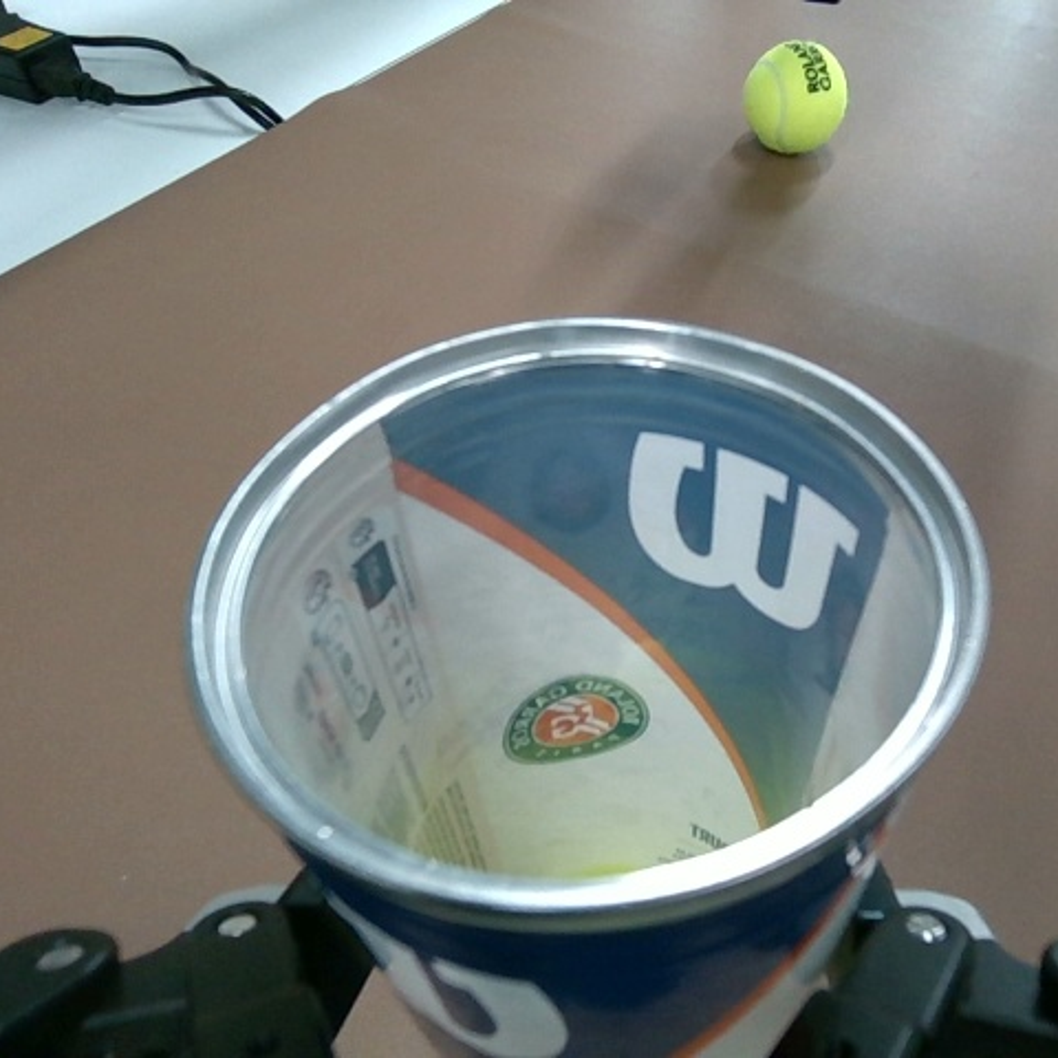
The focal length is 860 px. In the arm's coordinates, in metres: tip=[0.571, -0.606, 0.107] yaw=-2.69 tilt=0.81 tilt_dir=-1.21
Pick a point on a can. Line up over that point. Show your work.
Can: pixel (587, 629)
Going straight down, the gripper lands at: (594, 997)
Offset right in the image ≈ -0.005 m
Offset up in the image ≈ 0.030 m
Image right, in the arm's axes = (cos(yaw), sin(yaw)) = (cos(-2.69), sin(-2.69)) = (-0.900, -0.436)
Image up, in the arm's axes = (-sin(yaw), cos(yaw)) = (0.436, -0.900)
Move = offset right × image right + offset up × image up = -0.005 × (-0.900, -0.436) + 0.030 × (0.436, -0.900) = (0.018, -0.025) m
New position = tip + move = (0.571, -0.606) + (0.018, -0.025) = (0.589, -0.631) m
Length of the move = √(0.018² + (-0.025)²) = 0.031 m
Lined up already (within 0.02 m)? 0.031 ≥ 0.02, so no
